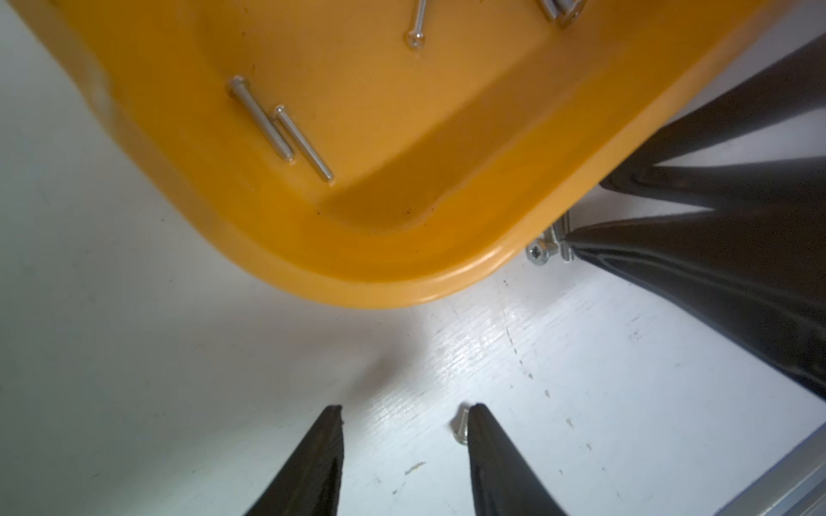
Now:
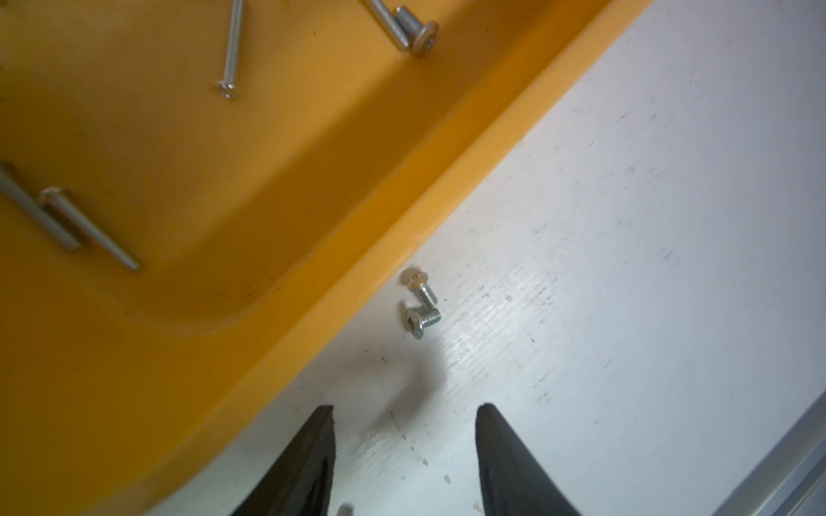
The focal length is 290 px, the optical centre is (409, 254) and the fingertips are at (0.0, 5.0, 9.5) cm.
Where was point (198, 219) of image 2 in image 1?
[379, 146]
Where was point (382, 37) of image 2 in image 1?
[535, 8]
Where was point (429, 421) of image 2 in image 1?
[536, 340]
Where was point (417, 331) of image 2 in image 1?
[539, 259]
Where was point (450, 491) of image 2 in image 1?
[549, 404]
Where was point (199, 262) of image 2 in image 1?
[376, 181]
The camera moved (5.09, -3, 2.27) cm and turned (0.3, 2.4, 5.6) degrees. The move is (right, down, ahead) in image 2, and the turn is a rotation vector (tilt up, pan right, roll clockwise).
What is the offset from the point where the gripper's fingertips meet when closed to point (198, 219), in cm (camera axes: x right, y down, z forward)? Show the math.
In image 1: (379, 146)
Lens distortion: small
Corrected for the turn = (379, 146) rotated by (-0.3, -2.4, -5.6) degrees = (356, 151)
Disparity in x = 356 - 198 = 158 px
Pixels from centre = 356 - 409 = -53 px
Depth = (focal length · move right - pixels from centre · move ahead) / disparity = (290 · 5.09 - (-53) · 2.27) / 158 = (1476.1 - (-120.31)) / 158 = 1596.41 / 158 = 10.1 cm
Right of the camera = (x - centre x) · depth / focal length = (198 - 409) · 10.1 / 290 = -7.3 cm
Down from the camera = (y - centre y) · depth / focal length = (219 - 254) · 10.1 / 290 = -1.2 cm
Offset = (right, down, depth) - fingertips = (-7.3, -1.2, 10.1) - (0.0, 5.0, 9.5) = (-7.3, -6.2, 0.6) cm
If I closed now, would that point be between the fingertips? no
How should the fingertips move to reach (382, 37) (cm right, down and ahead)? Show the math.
In image 1: (535, 8)
Lens distortion: small
Corrected for the turn = (535, 8) rotated by (-0.3, -2.4, -5.6) degrees = (496, 4)
Disparity in x = 496 - 382 = 114 px
Pixels from centre = 496 - 409 = 87 px
Depth = (focal length · move right - pixels from centre · move ahead) / disparity = (290 · 5.09 - 87 · 2.27) / 114 = (1476.1 - 197.49) / 114 = 1278.61 / 114 = 11.2 cm
Right of the camera ≈ -1.0 cm
Down from the camera ≈ -7.9 cm
Offset = (right, down, depth) - fingertips = (-1.0, -7.9, 11.2) - (0.0, 5.0, 9.5) = (-1.0, -12.9, 1.7) cm
If I closed now, would that point be between the fingertips? no
